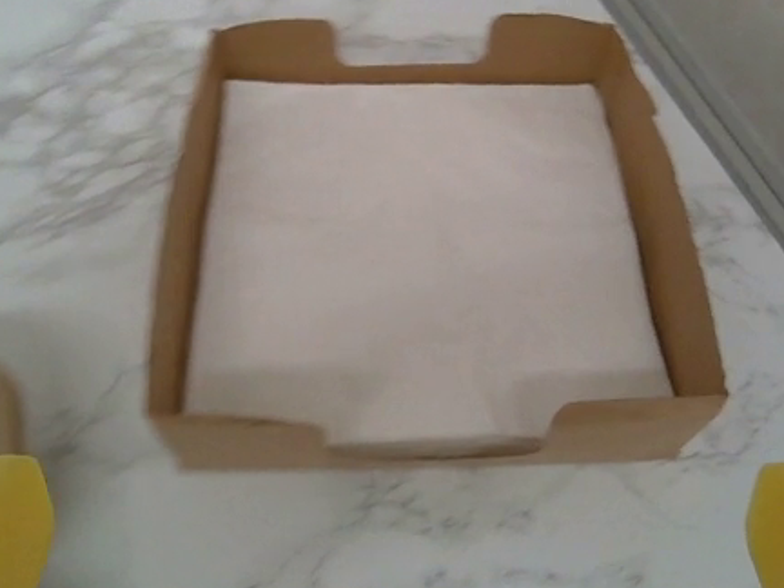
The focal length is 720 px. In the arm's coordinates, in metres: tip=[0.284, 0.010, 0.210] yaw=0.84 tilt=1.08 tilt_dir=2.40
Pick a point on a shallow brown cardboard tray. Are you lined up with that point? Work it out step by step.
Shallow brown cardboard tray: pixel (180, 307)
Going straight down, the gripper lands: below the picture
Error right in the picture ≈ -0.090 m
Error up in the picture ≈ 0.122 m
Picture right, in the arm's axes = (cos(yaw), sin(yaw)) = (cos(0.84), sin(0.84)) = (0.667, 0.745)
Picture up, in the arm's axes = (-sin(yaw), cos(yaw)) = (-0.745, 0.667)
Move = error right × picture right + error up × picture up = -0.090 × (0.667, 0.745) + 0.122 × (-0.745, 0.667) = (-0.151, 0.014) m
New position = tip + move = (0.284, 0.010) + (-0.151, 0.014) = (0.133, 0.024) m
Distance to move = √((-0.151)² + 0.014²) = 0.152 m
Lined up (within 0.02 m)? 0.152 ≥ 0.02, so no
